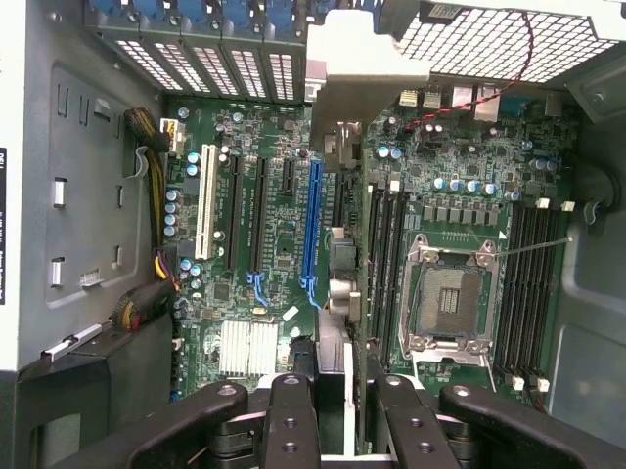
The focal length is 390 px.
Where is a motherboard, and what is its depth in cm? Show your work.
Pixel: (464, 190)
Edges: (166, 245), (561, 249)
Span in the image = √((561 - 166)² + (249 - 245)²) = 395 px
Actual span ≈ 31.4 cm
Distance from the camera = focal length · actual span / span in the image = 390 · 31.4 / 395 = 31.0 cm
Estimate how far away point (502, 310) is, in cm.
30.8
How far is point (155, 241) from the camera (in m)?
0.29
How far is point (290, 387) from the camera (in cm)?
10.7
